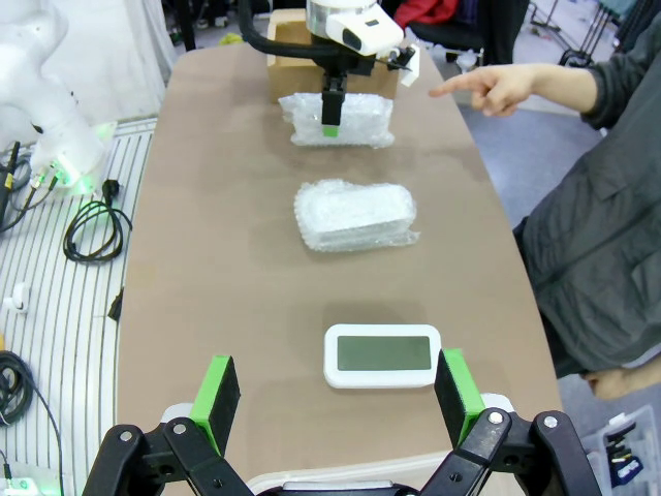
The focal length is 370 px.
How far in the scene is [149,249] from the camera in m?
0.520

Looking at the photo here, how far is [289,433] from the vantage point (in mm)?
411

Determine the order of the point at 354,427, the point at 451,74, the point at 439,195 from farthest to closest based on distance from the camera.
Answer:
the point at 451,74
the point at 439,195
the point at 354,427

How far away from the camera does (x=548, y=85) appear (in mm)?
496

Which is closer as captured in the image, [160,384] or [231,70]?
[160,384]

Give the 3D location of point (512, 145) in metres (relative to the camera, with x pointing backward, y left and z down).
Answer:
(-1.945, -1.052, -0.641)

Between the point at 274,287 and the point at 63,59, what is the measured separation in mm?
1818

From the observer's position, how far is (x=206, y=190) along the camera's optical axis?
1.881 ft

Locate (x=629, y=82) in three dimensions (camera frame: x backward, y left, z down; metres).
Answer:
(-0.433, -0.497, -0.289)

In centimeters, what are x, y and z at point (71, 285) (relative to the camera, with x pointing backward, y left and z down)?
(-62.4, 51.4, 5.9)

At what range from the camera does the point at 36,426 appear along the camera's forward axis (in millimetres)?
487

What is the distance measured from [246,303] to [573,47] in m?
4.014

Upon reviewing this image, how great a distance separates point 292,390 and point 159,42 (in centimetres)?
212.1

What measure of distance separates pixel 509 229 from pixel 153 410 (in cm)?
58.2

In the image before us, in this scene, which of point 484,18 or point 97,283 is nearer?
point 97,283

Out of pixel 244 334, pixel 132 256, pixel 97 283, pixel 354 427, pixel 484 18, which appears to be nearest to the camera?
pixel 354 427

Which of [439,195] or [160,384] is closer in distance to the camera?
[160,384]

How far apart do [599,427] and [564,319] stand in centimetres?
115.0

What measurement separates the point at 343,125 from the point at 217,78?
1.123ft

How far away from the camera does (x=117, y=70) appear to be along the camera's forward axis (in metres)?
1.527

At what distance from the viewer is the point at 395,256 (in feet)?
1.737

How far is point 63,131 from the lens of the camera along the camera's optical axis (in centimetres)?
62.8

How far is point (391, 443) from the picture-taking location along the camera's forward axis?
408 millimetres
